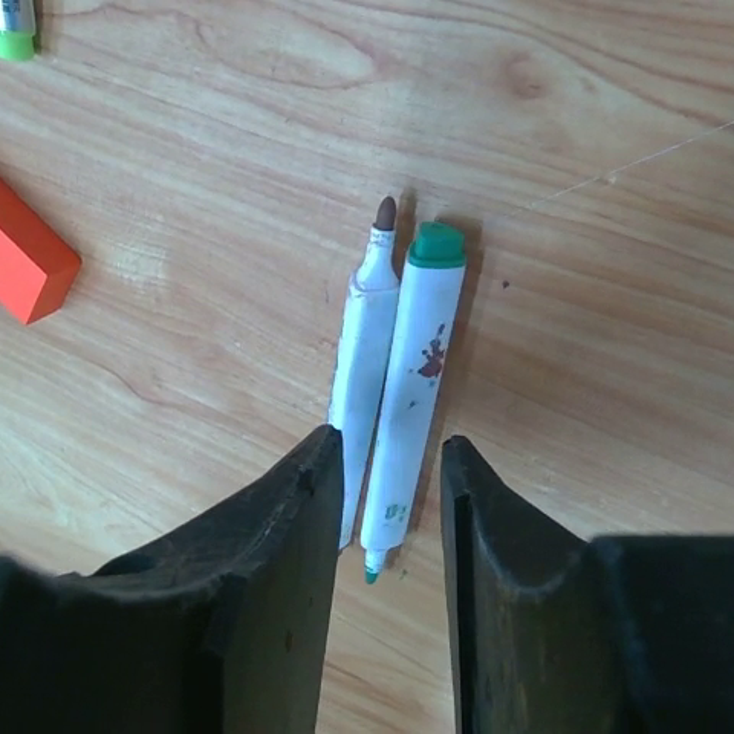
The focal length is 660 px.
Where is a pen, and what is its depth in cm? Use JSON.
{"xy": [438, 259], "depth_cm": 13.8}
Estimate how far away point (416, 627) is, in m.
0.208
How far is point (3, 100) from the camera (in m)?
0.176
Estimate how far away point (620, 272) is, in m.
0.134
